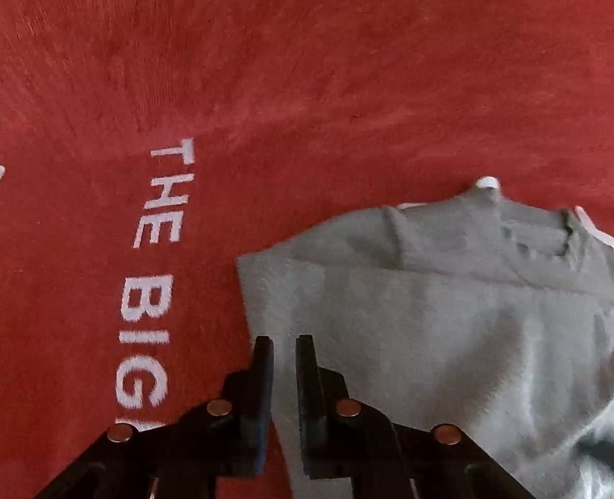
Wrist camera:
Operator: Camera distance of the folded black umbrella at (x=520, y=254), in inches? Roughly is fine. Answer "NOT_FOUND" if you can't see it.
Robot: NOT_FOUND
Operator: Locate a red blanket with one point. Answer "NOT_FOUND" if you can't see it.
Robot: (x=282, y=64)
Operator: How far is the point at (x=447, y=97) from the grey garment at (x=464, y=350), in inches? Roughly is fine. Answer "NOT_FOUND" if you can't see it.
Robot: 6 inches.
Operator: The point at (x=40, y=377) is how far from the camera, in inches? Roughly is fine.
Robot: 5 inches.
